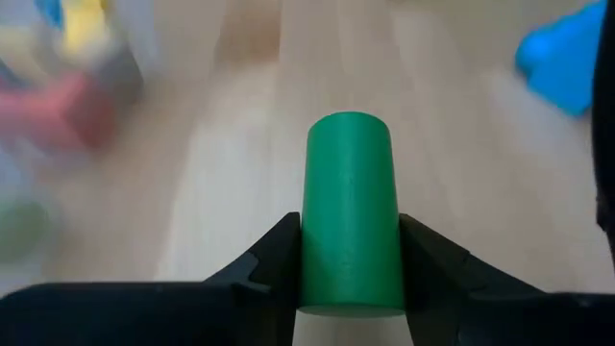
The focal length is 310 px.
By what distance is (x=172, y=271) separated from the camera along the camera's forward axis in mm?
137

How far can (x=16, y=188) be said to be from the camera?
0.514 feet

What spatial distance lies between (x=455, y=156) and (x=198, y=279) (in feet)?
0.496

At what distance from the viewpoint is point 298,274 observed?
0.294 feet

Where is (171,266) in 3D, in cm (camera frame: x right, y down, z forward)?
(-6.2, 4.0, 13.8)

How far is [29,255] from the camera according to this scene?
13.8 centimetres

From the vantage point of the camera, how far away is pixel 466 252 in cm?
7.6

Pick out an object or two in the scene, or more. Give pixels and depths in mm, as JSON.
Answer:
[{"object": "green cylinder", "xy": [349, 226], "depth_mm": 85}]

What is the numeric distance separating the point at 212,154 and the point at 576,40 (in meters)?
0.236

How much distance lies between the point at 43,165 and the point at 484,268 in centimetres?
20.7

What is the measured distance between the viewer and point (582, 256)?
147 mm

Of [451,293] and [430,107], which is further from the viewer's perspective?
[430,107]

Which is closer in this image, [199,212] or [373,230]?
[373,230]

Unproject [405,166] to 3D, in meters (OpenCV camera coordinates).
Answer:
(0.053, -0.005, 0.174)

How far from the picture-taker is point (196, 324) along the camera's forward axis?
0.116 feet

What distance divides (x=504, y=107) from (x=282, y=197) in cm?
16.0

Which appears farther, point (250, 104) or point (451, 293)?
point (250, 104)

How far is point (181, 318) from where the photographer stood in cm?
3.5
